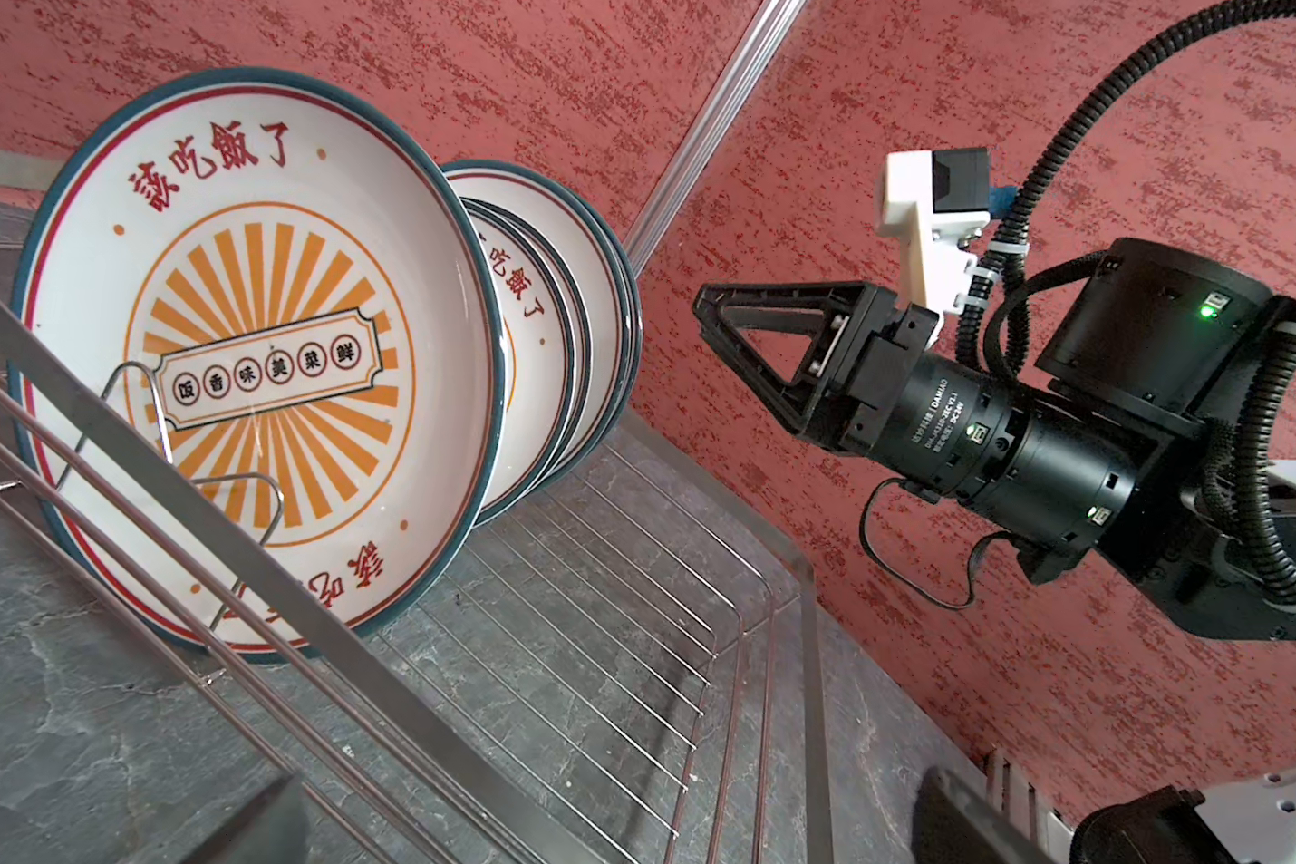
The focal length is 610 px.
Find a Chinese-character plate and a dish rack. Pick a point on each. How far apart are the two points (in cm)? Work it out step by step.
Chinese-character plate: at (251, 247), depth ≈ 24.1 cm
Dish rack: at (554, 750), depth ≈ 32.6 cm
Difference in the image plane ≈ 24.9 cm
Depth difference = 32.6 − 24.1 = 8.5 cm
Straight-line distance = √(difference in the image plane² + depth difference²) = √(24.9² + 8.5²) = 26.3 cm
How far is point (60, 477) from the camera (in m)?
0.233
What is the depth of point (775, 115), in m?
0.809
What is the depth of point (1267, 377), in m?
0.236
